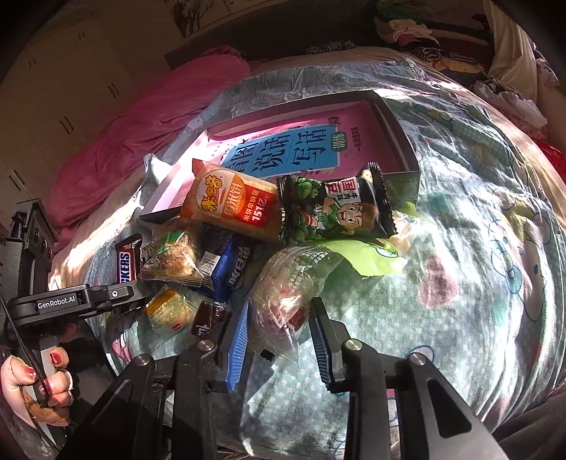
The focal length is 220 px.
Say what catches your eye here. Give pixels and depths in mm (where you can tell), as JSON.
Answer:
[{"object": "green-and-black pea pack", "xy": [336, 209], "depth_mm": 123}, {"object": "dark shallow box", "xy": [403, 138], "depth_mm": 156}, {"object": "pink book", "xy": [308, 149], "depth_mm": 238}, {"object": "orange rice-cracker pack", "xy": [230, 202], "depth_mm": 146}, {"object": "clear plastic snack bag", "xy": [294, 283]}, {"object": "blue Oreo pack", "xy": [230, 269], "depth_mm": 167}]

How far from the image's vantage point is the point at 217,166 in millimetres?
140

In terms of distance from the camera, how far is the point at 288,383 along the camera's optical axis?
119 millimetres

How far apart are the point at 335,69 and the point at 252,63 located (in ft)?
4.772

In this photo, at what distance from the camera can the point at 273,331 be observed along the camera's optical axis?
10.8 centimetres

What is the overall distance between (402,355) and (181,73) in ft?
3.408

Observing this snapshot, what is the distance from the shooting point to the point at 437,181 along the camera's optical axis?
15.7 cm

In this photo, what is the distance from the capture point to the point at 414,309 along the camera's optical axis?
114mm

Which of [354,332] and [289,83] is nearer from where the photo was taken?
[354,332]

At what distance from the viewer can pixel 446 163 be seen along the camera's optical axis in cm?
16.6

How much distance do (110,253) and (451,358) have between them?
416mm

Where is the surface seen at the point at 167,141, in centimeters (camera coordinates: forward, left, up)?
(59.0, 37.6, 35.5)

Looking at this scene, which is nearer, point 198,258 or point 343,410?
point 343,410

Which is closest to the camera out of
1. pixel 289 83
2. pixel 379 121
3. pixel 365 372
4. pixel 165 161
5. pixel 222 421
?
pixel 365 372

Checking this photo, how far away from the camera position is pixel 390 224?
118 mm

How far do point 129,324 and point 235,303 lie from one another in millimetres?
141

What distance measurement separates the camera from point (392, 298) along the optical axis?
0.409 ft

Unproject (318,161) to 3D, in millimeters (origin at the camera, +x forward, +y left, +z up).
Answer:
(216, -40, 91)
